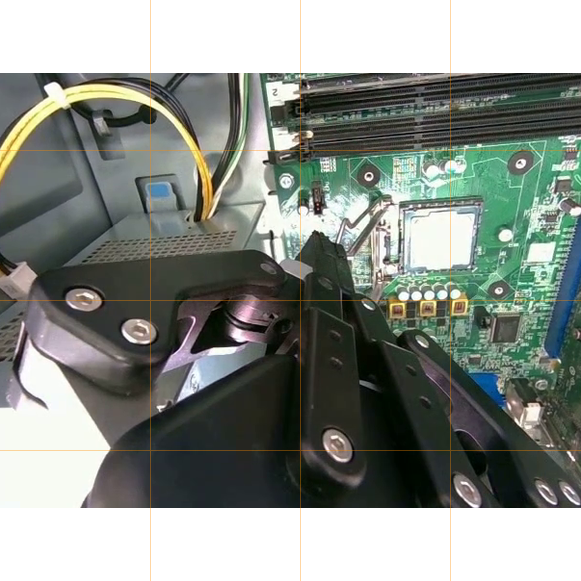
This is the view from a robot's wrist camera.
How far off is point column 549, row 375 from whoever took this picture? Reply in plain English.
254 millimetres.
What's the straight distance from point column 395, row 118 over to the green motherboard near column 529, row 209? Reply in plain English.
It comes to 88 millimetres.
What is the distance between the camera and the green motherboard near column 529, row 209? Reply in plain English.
The camera is 197 millimetres from the green motherboard near column 529, row 209.
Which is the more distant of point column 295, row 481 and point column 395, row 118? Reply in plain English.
That's point column 395, row 118.
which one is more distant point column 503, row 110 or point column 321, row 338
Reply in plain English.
The farther one is point column 503, row 110.
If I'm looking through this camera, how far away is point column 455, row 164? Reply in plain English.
Roughly 182 millimetres.
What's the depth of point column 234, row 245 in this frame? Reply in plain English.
176 millimetres from the camera.
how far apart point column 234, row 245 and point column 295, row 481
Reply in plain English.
Straight line: 127 millimetres.
